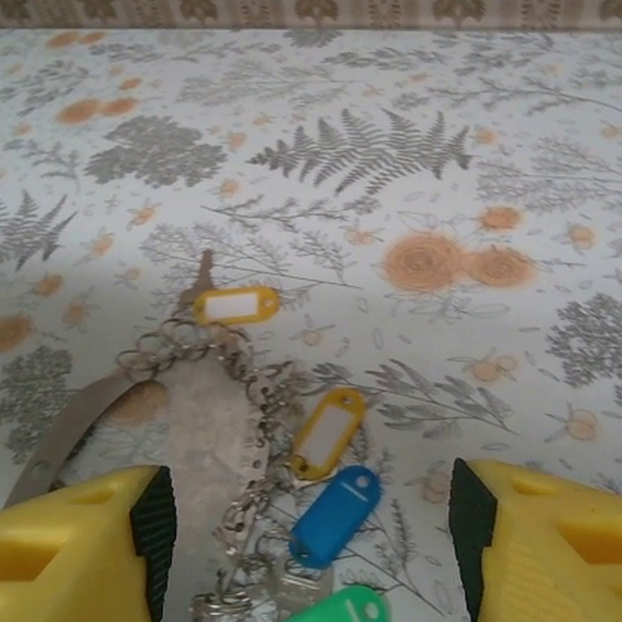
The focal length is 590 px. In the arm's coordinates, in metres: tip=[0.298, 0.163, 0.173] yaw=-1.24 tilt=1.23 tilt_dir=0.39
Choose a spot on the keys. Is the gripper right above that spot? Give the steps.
Keys: pixel (331, 435)
Spot straight below the gripper: below the image
Gap right in the image: about -0.017 m
Gap up in the image: about 0.095 m
Image right, in the arm's axes = (cos(yaw), sin(yaw)) = (cos(-1.24), sin(-1.24)) = (0.325, -0.946)
Image up, in the arm's axes = (-sin(yaw), cos(yaw)) = (0.946, 0.325)
Move = gap right * image right + gap up * image up = -0.017 * (0.325, -0.946) + 0.095 * (0.946, 0.325) = (0.084, 0.047) m
New position = tip + move = (0.298, 0.163) + (0.084, 0.047) = (0.382, 0.210) m
Distance to move = sqrt(0.084^2 + 0.047^2) = 0.096 m
Lined up (within 0.02 m)? 0.096 >= 0.02, so no
